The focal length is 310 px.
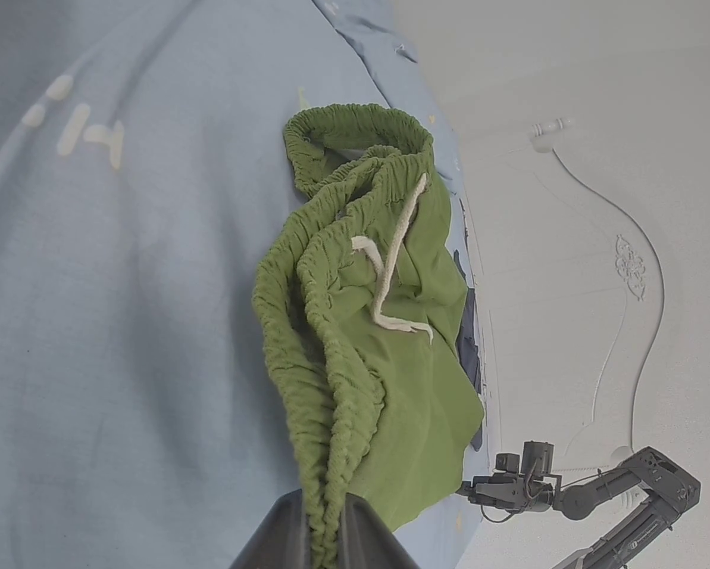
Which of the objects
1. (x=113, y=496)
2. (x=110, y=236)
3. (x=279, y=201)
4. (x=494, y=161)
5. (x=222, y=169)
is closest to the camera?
(x=113, y=496)

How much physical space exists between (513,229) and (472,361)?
67.0cm

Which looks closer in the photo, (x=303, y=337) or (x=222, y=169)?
(x=303, y=337)

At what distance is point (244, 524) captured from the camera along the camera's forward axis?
117 mm

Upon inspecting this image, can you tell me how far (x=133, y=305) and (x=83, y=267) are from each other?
2.5 cm

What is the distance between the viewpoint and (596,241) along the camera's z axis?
36.44 inches

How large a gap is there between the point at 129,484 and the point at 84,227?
0.100 meters

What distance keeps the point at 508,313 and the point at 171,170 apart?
1.067m

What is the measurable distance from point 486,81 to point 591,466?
1838 millimetres

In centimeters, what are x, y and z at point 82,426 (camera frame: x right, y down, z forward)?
(-9.3, 4.6, 7.4)

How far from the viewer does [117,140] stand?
10.9 cm

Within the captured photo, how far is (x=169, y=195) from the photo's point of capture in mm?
130

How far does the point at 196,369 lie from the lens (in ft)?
0.401

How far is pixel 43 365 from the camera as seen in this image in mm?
68

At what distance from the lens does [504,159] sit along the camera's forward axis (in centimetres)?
123.9

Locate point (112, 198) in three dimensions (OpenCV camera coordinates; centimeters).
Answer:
(-9.7, -3.9, 10.4)

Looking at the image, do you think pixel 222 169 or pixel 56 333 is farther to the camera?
pixel 222 169

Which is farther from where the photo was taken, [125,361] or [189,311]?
[189,311]

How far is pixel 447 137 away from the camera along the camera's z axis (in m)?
0.831

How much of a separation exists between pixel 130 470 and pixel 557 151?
152.3 centimetres

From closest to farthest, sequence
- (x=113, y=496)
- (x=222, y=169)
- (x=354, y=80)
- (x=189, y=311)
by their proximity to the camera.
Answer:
(x=113, y=496) < (x=189, y=311) < (x=222, y=169) < (x=354, y=80)

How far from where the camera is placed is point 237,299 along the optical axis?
15.4cm

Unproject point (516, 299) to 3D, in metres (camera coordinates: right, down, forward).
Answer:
(0.551, 0.037, 1.001)
